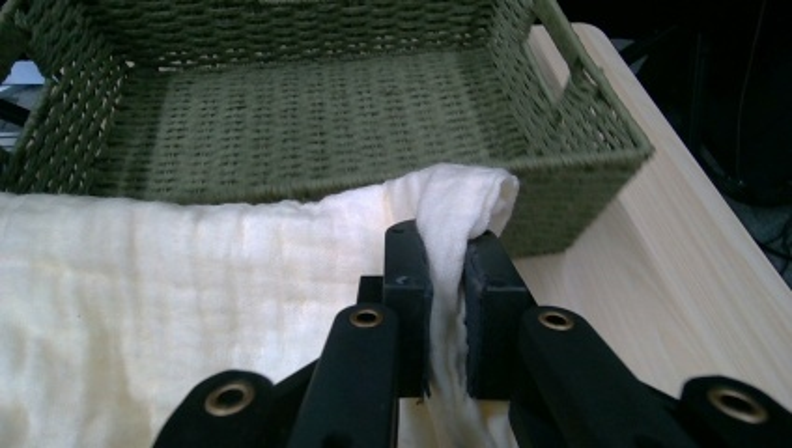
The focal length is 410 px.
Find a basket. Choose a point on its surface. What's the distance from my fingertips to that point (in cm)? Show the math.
Where the fingertips would meet: at (427, 247), depth ≈ 11.2 cm
Basket: at (581, 157), depth ≈ 22.3 cm
Forward = object depth − fingertip depth = 22.3 − 11.2 = 11.1 cm
Right of the fingertips ≈ 9.4 cm
Down from the fingertips ≈ -4.3 cm
Total distance = √(forward² + right² + down²) = √(11.1² + 9.4² + (-4.3)²) = 15.2 cm
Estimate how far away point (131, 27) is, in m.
0.369
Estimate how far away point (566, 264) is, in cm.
31.5
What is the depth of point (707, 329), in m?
0.290
